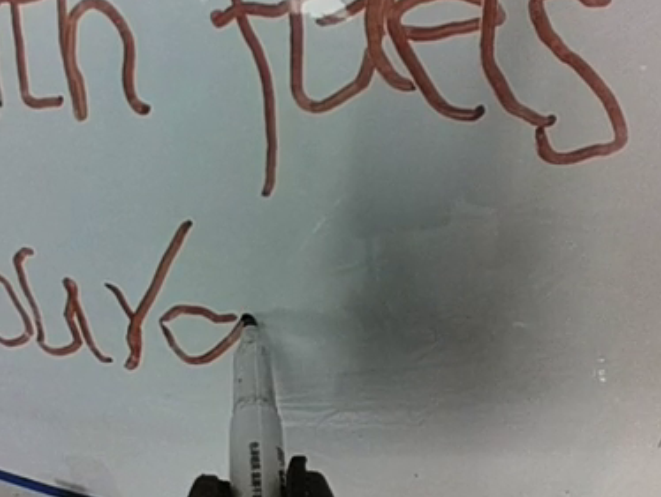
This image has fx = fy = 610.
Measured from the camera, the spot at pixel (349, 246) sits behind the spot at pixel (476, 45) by 2.5 centimeters.
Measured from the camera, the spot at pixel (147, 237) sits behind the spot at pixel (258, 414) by 2.6 centimeters.
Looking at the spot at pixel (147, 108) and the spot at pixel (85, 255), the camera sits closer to the spot at pixel (147, 108).
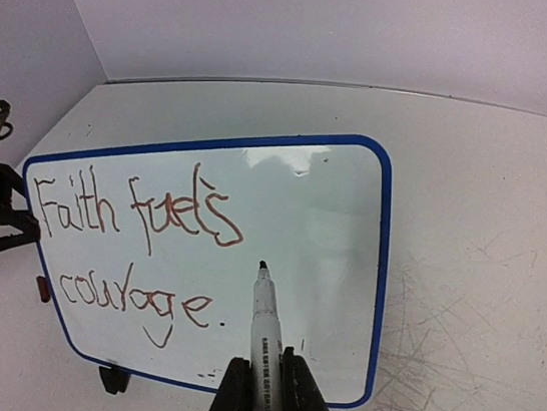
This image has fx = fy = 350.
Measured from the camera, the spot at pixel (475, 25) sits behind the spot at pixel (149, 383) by 14.4 centimeters.
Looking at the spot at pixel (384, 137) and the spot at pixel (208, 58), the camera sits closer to the spot at pixel (384, 137).
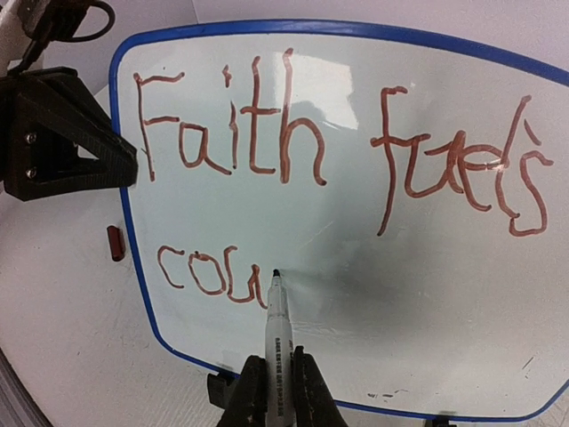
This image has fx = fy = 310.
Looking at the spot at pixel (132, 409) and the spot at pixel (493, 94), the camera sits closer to the spot at pixel (493, 94).
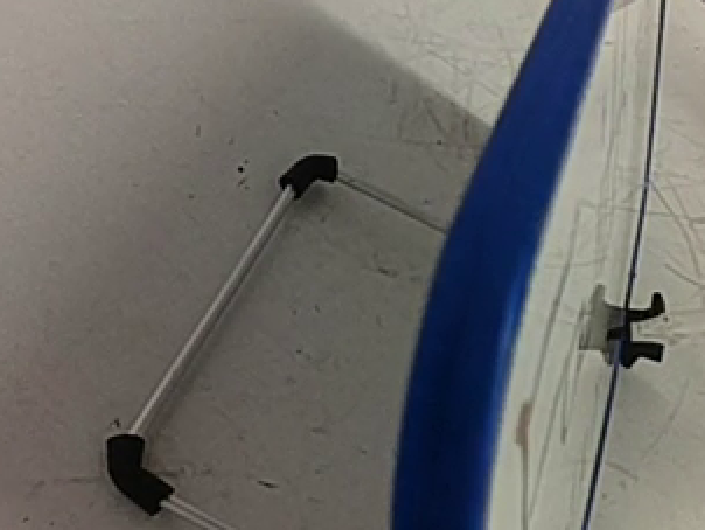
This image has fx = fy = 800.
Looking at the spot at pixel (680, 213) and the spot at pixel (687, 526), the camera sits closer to the spot at pixel (687, 526).
